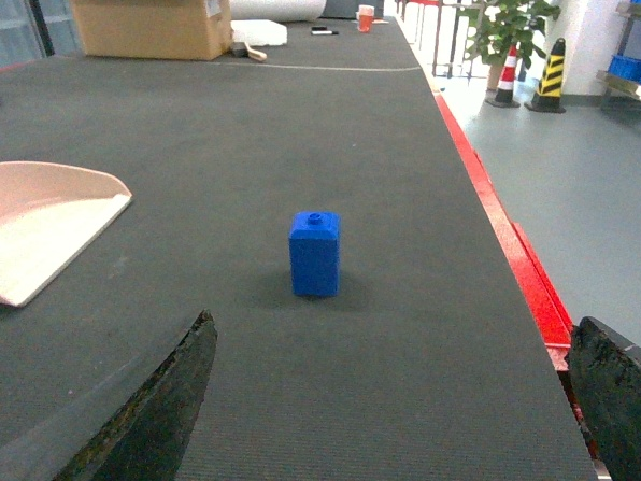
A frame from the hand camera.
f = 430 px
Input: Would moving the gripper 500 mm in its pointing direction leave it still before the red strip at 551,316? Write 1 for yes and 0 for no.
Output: 0
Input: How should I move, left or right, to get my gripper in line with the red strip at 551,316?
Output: Right!
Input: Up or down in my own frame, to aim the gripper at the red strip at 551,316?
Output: Down
